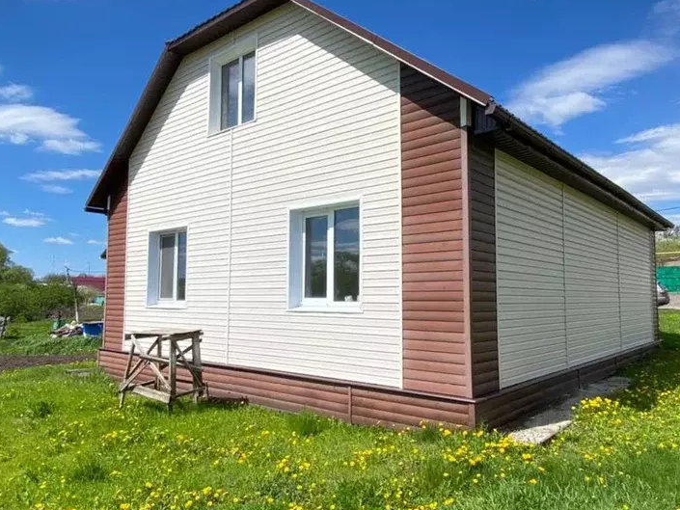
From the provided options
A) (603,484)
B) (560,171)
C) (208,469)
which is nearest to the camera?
(603,484)

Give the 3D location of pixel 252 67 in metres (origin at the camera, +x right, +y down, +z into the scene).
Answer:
(-1.59, -3.42, 9.55)

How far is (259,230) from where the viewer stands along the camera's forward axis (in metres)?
8.68

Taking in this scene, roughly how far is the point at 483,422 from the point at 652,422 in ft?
7.31

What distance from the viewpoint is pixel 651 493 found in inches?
159

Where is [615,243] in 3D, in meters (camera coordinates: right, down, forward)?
(6.28, -0.27, 11.74)

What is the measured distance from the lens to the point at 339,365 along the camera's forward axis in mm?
7438

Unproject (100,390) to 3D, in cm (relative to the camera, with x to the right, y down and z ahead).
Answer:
(-445, 253, 992)

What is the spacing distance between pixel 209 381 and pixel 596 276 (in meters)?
7.71

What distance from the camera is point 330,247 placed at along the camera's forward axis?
783 centimetres

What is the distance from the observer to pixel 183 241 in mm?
10619

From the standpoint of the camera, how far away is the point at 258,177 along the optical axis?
28.9ft

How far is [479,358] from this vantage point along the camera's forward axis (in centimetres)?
628

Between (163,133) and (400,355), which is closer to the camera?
(400,355)

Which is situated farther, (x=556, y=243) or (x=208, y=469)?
(x=556, y=243)

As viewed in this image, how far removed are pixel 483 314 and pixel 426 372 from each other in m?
1.00

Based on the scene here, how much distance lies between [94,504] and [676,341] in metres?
16.1

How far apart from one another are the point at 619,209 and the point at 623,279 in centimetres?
169

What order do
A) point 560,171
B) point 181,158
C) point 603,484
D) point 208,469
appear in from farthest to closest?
point 181,158
point 560,171
point 208,469
point 603,484

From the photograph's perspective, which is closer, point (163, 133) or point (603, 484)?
point (603, 484)

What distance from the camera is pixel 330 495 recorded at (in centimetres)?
452

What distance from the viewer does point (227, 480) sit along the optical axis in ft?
16.6

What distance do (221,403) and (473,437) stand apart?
4524mm
